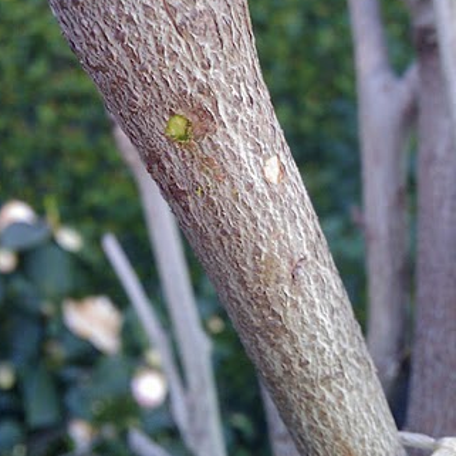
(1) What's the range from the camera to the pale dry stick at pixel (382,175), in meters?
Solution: 0.961 m
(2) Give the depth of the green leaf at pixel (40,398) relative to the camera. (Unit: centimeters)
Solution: 124.5 cm
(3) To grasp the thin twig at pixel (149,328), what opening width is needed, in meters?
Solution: 0.012 m
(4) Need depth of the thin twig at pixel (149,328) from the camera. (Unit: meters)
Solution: 0.956 m
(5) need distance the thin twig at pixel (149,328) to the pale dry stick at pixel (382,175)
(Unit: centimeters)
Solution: 20.2 cm
